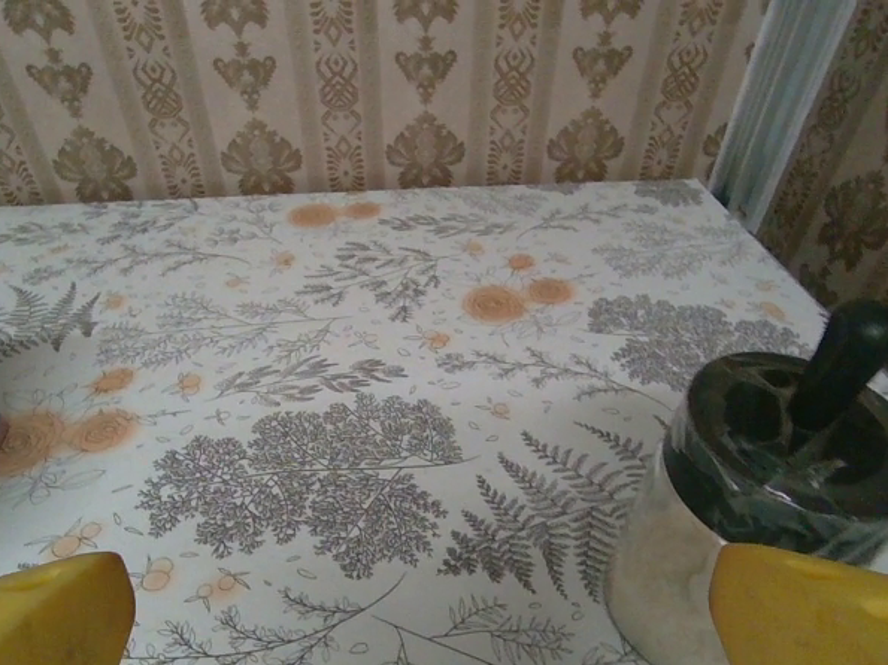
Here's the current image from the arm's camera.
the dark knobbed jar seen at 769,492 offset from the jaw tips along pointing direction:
4.6 centimeters
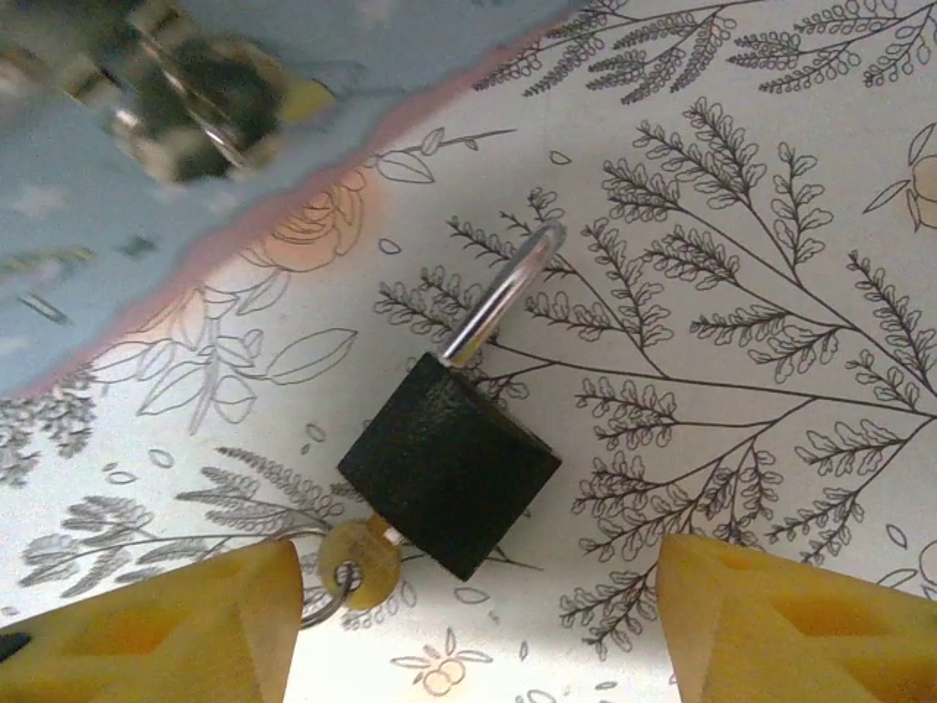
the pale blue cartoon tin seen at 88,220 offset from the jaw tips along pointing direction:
5.3 centimeters
